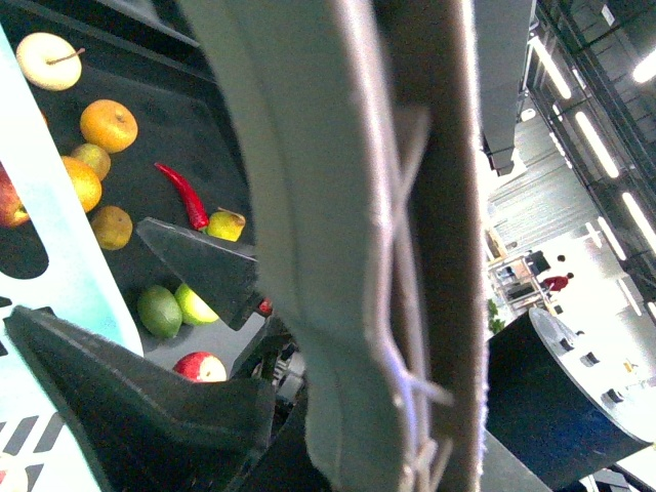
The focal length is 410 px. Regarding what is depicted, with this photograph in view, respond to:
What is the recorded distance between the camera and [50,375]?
0.104 meters

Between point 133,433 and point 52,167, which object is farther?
point 52,167

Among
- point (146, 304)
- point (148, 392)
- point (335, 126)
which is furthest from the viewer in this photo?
point (146, 304)

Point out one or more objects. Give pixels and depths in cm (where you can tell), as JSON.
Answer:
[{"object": "red chilli", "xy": [185, 196], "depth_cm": 72.0}, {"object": "basket handle", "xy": [350, 256]}]

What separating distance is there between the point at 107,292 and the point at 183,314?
382 mm

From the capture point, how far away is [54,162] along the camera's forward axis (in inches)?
7.56

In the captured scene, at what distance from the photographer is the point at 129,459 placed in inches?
3.89

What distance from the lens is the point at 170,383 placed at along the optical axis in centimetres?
9.9

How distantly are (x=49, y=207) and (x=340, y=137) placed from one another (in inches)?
7.88

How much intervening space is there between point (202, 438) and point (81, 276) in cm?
15.4

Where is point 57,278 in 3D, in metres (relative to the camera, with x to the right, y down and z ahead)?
(-0.133, 0.014, 0.201)

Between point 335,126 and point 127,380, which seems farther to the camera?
point 127,380

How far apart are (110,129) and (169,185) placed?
0.139 m

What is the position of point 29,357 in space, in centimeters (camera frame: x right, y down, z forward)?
(-7.9, 2.8, 10.8)

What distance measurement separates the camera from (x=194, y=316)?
0.583 m

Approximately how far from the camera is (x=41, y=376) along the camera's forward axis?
105 millimetres

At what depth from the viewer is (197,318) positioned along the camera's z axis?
58.7 centimetres

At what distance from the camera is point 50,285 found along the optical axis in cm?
20.0
